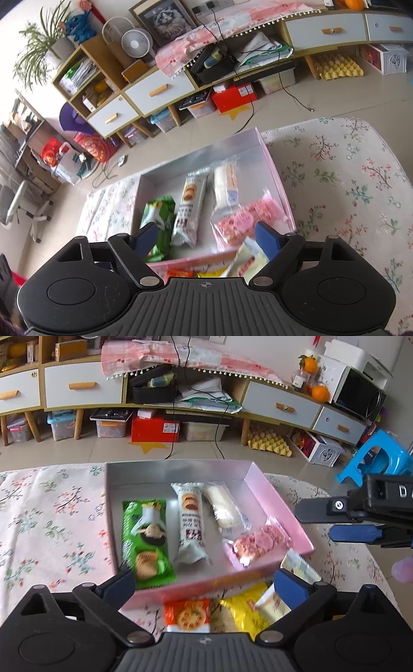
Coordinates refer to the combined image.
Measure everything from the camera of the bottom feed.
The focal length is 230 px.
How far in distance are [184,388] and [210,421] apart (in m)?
0.201

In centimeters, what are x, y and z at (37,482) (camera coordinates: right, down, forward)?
(-27.2, -4.0, 28.7)

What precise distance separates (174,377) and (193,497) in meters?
0.759

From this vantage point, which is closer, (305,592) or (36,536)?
(305,592)

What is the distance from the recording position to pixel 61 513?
0.265 metres

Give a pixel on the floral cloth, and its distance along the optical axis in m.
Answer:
(40,525), 0.242 m

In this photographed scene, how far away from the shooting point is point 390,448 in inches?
35.70

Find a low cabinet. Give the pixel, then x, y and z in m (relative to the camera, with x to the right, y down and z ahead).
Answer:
(85, 385), at (-0.491, -0.499, 0.738)

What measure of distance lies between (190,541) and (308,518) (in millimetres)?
138

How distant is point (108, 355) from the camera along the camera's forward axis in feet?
2.289

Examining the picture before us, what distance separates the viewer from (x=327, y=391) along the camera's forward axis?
3.274 feet

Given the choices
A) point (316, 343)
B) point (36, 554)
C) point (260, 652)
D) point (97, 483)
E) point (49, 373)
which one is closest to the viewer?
point (260, 652)

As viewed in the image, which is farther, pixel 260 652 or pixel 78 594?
pixel 78 594

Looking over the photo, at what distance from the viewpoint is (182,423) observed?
1.079 m

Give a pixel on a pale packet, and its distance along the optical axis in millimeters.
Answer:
(299, 567), 248 millimeters

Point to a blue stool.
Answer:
(378, 457)

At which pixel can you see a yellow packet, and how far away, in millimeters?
(243, 612), 215 millimeters

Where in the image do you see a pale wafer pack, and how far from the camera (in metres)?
(224, 507), 0.318 metres

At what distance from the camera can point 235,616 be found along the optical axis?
21.6 centimetres

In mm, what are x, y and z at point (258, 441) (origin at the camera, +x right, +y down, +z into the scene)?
(296, -356, 1225)

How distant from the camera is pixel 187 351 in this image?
0.802 m

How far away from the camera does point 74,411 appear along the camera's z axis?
866 millimetres

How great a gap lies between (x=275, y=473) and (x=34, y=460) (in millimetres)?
1163
